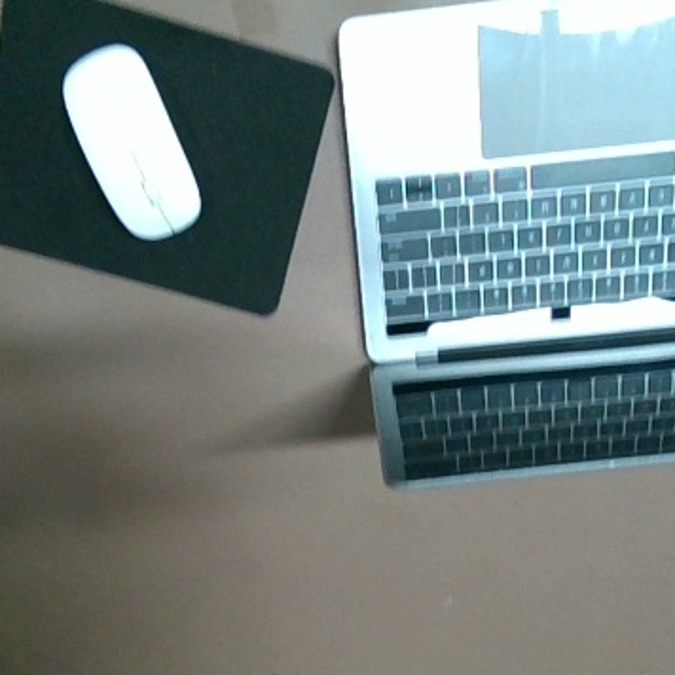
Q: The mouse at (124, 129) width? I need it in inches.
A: Around 2 inches across.
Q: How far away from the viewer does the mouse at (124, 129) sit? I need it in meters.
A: Estimated at 0.44 meters.
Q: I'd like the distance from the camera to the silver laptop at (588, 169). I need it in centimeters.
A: Maybe 46 centimeters.
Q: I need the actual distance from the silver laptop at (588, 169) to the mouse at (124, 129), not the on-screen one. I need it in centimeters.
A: I get 29 centimeters.
